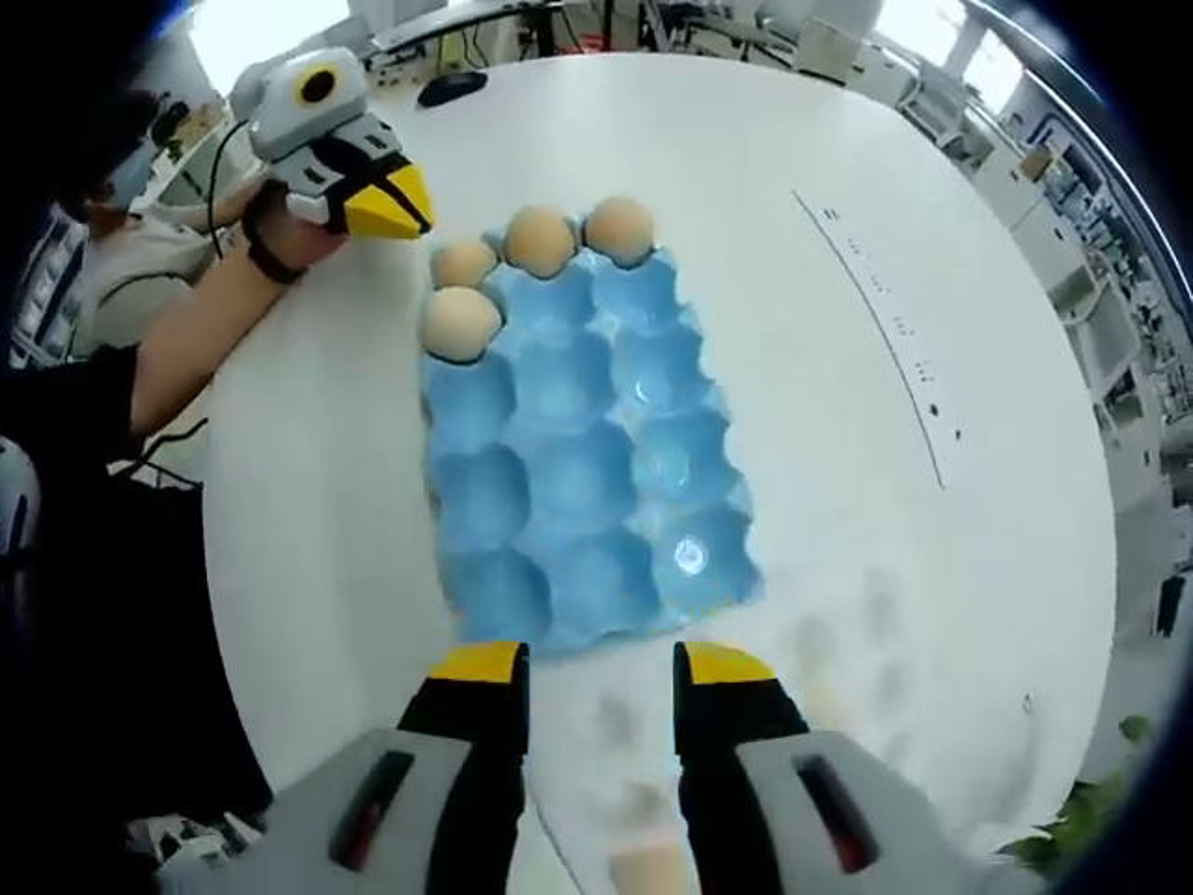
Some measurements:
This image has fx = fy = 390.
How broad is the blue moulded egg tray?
Roughly 14.7 centimeters.
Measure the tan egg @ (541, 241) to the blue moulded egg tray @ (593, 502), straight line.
Looks like 14.8 centimeters.
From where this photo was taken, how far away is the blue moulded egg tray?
Somewhere near 18.2 centimeters.
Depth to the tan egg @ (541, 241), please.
Its depth is about 19.7 centimeters.
